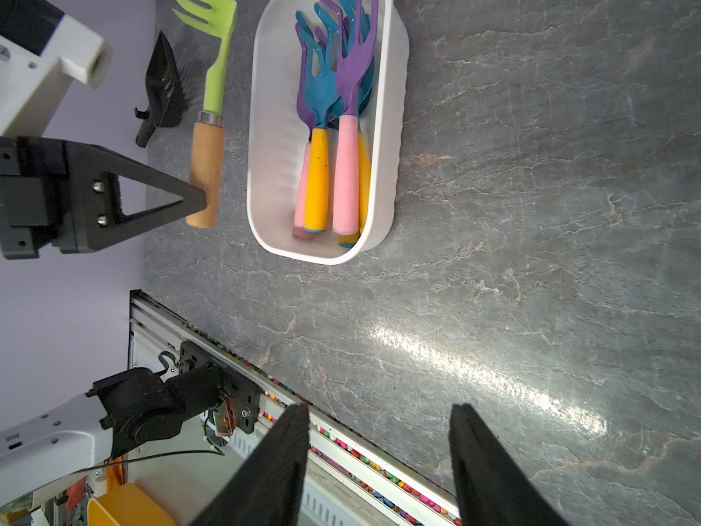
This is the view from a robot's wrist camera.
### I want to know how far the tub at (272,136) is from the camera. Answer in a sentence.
From where the picture was taken, the tub at (272,136) is about 0.339 meters away.

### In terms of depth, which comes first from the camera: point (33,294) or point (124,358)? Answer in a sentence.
Of point (124,358) and point (33,294), the one nearer the lens is point (33,294).

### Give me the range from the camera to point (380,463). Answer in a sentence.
The distance between the lens and point (380,463) is 0.334 meters.

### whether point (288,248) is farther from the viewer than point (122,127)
no

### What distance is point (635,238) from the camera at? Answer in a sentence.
Seen from the camera, point (635,238) lies at a depth of 0.195 meters.

